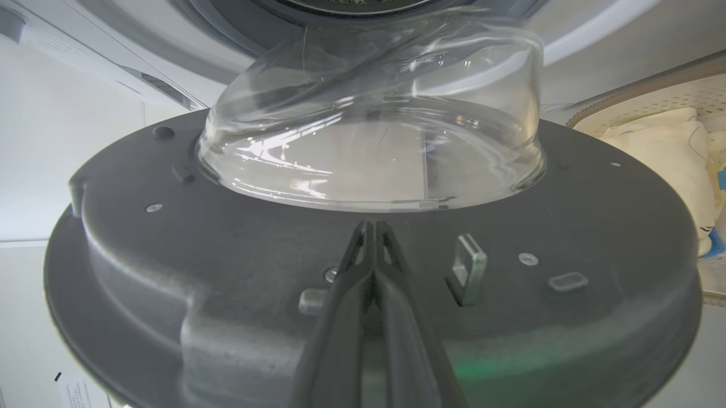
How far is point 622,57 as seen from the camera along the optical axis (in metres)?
0.270

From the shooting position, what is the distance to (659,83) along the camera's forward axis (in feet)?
0.983

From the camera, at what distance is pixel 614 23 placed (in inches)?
9.20

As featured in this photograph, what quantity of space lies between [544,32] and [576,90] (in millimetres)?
143

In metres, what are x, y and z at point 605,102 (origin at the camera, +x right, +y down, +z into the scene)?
(0.347, -0.175, 0.382)

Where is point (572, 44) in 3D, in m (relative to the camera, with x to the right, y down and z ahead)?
(0.216, -0.185, 0.274)

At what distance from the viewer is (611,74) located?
306 mm

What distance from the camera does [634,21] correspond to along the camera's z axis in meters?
0.224

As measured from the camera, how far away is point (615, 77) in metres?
0.309

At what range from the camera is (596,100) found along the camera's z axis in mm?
383

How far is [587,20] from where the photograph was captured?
0.242m

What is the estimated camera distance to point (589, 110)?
0.423 metres

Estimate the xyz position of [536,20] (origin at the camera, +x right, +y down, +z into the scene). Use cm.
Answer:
(16.2, -18.9, 24.9)
